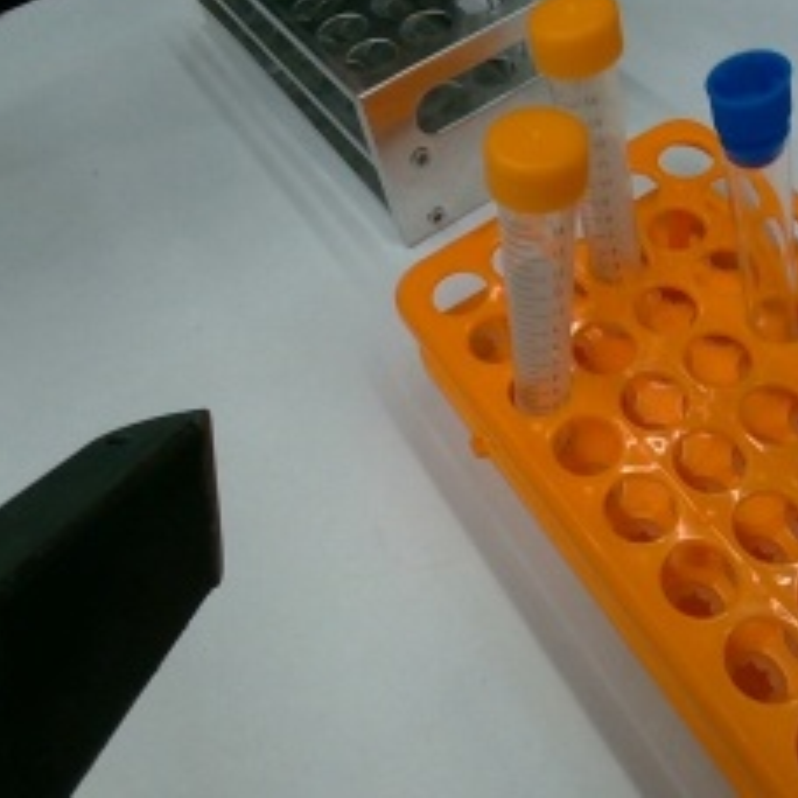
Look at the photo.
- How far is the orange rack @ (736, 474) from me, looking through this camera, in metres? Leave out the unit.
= 0.195
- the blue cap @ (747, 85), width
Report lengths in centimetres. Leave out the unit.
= 1.5
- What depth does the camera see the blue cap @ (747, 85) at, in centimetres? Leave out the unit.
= 14.9
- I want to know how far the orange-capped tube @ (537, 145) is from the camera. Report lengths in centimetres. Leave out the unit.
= 14.6
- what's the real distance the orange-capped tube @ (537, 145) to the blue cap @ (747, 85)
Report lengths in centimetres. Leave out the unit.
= 4.3
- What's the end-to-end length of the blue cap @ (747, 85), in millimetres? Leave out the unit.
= 22
